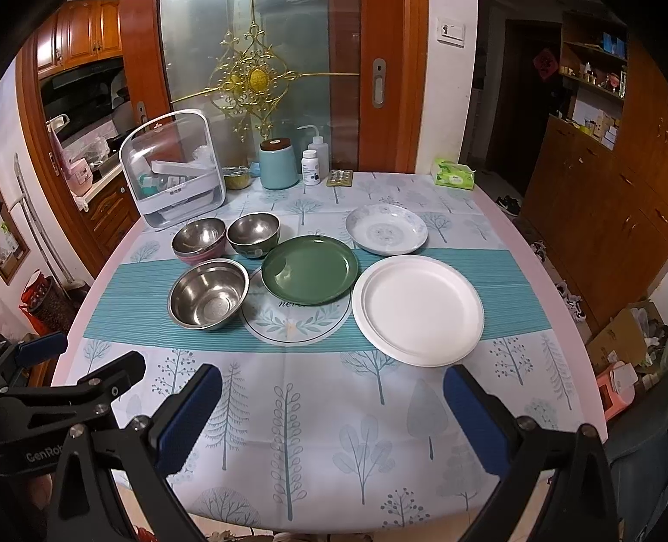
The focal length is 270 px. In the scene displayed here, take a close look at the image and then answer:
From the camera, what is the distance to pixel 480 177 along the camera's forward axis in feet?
8.609

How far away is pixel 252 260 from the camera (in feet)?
1.683

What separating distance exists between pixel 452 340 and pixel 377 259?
0.215 metres

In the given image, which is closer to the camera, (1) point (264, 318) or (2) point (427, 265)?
(1) point (264, 318)

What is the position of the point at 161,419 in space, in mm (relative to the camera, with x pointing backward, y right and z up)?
(-66, -60, -50)

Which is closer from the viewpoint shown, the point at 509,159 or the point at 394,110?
the point at 394,110

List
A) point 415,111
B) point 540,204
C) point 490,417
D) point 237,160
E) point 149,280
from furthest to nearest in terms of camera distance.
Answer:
point 540,204 → point 237,160 → point 415,111 → point 149,280 → point 490,417

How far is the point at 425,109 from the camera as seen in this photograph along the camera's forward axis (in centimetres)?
65.7

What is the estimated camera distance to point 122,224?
1.279 m

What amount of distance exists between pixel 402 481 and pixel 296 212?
591mm

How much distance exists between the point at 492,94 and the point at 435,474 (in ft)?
11.560

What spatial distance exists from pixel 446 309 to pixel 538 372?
0.205 m

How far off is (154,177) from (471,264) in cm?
76.7

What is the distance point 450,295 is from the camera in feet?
1.441

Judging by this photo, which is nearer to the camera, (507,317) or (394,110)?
(507,317)

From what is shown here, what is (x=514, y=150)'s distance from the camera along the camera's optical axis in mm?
2262

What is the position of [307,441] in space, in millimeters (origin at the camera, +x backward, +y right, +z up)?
(-277, -33, -212)

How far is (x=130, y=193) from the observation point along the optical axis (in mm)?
1344

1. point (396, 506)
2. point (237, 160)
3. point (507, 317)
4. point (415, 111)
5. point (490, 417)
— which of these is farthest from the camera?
point (237, 160)

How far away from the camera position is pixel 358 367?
35.2cm

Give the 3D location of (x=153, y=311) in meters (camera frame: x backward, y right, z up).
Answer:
(-0.422, -0.352, -0.073)

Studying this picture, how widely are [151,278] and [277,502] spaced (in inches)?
19.97

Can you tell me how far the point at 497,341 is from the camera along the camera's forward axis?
369 millimetres
